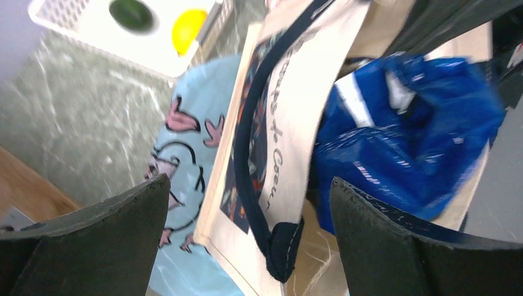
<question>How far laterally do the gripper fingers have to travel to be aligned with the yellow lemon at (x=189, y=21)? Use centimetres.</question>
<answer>left by 11.6</answer>
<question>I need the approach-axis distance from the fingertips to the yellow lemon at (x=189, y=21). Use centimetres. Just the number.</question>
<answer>36.3</answer>
